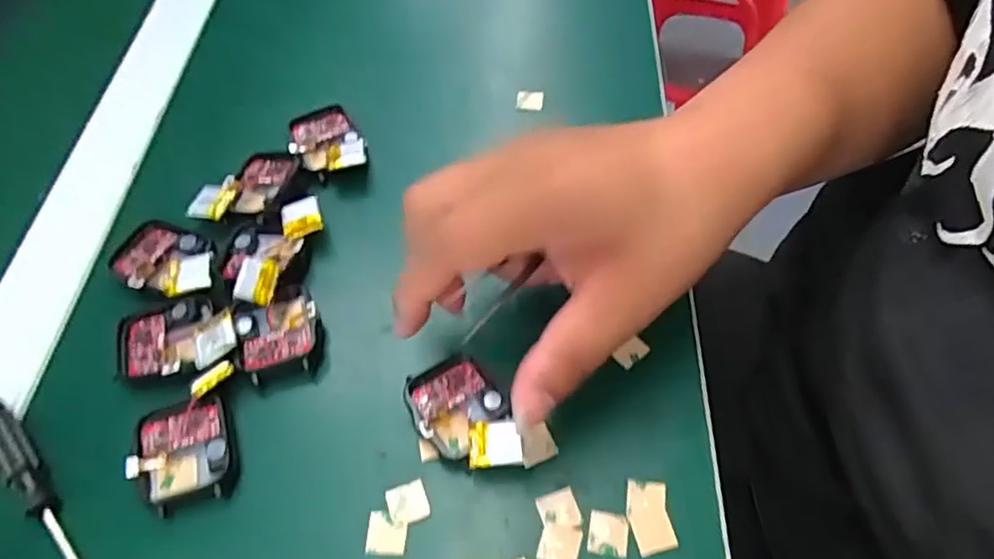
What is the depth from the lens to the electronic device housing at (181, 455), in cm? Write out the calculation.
Opposite edges: (125, 477), (236, 440)
Actual size across the line of sight ≈ 4.8 cm
Apparent size = √((236 - 125)² + (477 - 440)²) = 117 px
Focal length ≈ 630 px
Distance from the camera = focal length · actual size / apparent size = 630 · 4.8 / 117 = 25.8 cm
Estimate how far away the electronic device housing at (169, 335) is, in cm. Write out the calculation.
Opposite edges: (116, 353), (233, 324)
Actual size across the line of sight ≈ 5.4 cm
Apparent size = √((233 - 116)² + (353 - 324)²) = 121 px
Distance from the camera = focal length · actual size / apparent size = 630 · 5.4 / 121 = 28.1 cm
